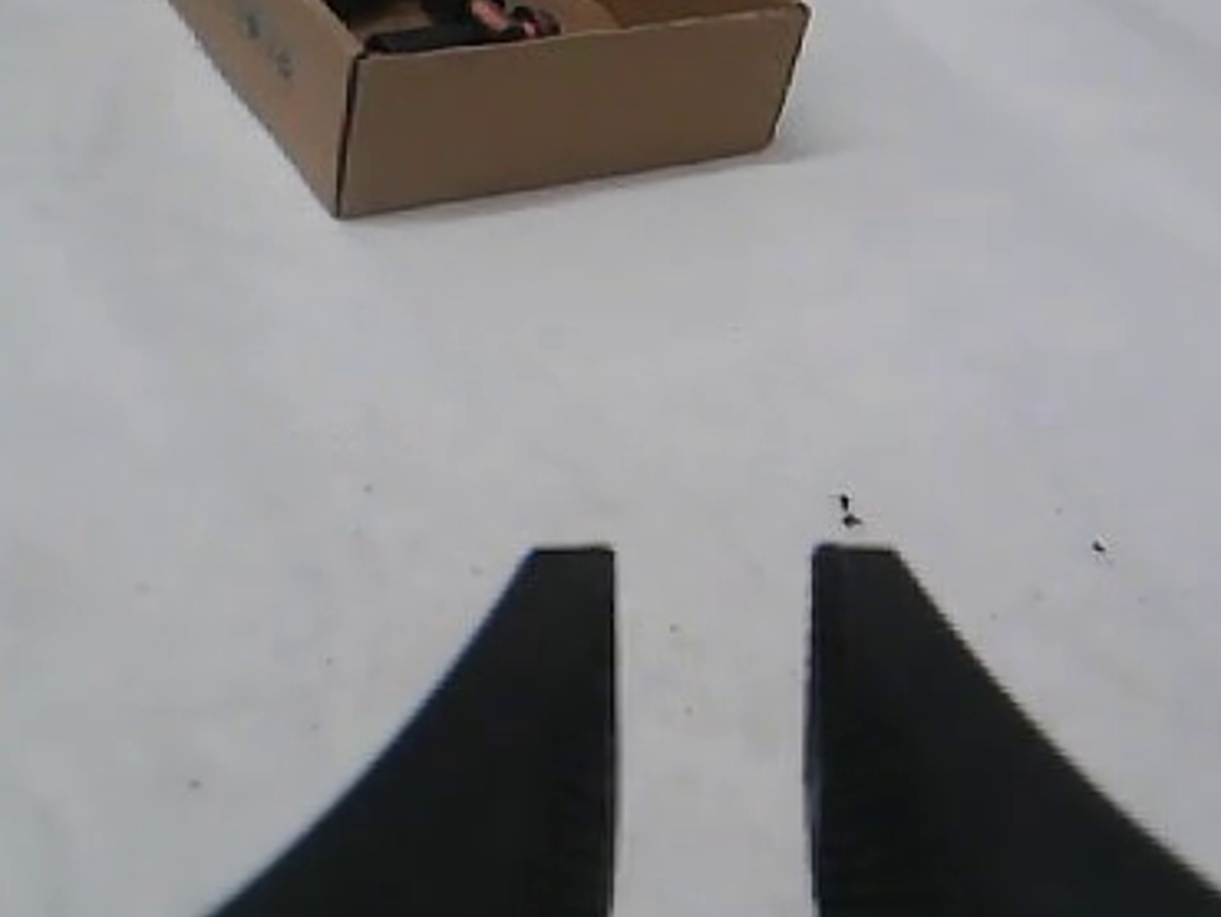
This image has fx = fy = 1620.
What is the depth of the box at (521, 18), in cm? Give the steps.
Real size ≈ 18.7 cm
Endpoints: (179, 15), (809, 21)
Apparent size = √((809 − 179)² + (21 − 15)²) = 630 px
Distance from the camera = focal length × real size / apparent size = 1620 × 18.7 / 630 = 48.1 cm
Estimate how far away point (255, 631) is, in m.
0.306
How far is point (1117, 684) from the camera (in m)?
0.345
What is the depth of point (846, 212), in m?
0.484
